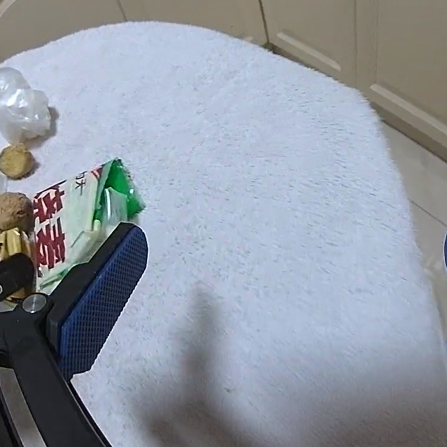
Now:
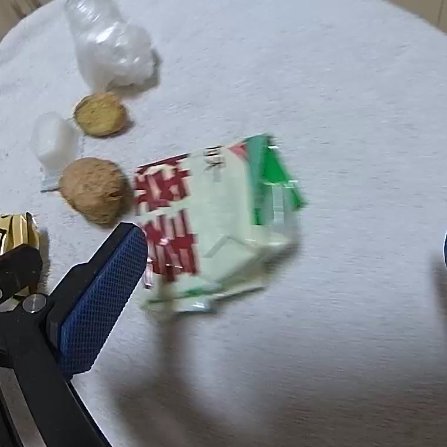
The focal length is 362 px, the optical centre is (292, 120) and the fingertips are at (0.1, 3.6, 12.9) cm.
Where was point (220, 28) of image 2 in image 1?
[99, 83]
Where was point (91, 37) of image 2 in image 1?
[3, 103]
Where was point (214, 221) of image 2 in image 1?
[76, 223]
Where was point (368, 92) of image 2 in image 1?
[199, 114]
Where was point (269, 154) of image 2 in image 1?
[114, 171]
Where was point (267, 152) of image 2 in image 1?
[113, 170]
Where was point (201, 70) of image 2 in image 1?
[84, 118]
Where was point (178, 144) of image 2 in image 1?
[65, 175]
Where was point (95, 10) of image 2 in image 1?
[5, 81]
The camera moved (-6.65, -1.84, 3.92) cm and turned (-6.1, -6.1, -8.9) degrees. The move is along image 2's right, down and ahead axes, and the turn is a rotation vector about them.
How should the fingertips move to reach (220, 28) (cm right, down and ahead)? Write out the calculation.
Same point in image 1: (99, 83)
Lens distortion: too large to triangulate
Depth by eye ≈ 21.7 cm
Right of the camera ≈ -4.5 cm
Down from the camera ≈ -5.7 cm
From the fingertips = (right, down, depth) - fingertips = (-4.5, -5.7, 21.7) - (0.1, 3.6, 12.9) = (-4.6, -9.3, 8.8) cm
Is that point where the fingertips would close? no
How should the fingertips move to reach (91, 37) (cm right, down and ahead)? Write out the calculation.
Same point in image 1: (3, 103)
Lens distortion: too large to triangulate
Depth by eye ≈ 17.4 cm
Right of the camera ≈ -11.1 cm
Down from the camera ≈ -4.6 cm
From the fingertips = (right, down, depth) - fingertips = (-11.1, -4.6, 17.4) - (0.1, 3.6, 12.9) = (-11.2, -8.2, 4.5) cm
Is that point where the fingertips would close? no
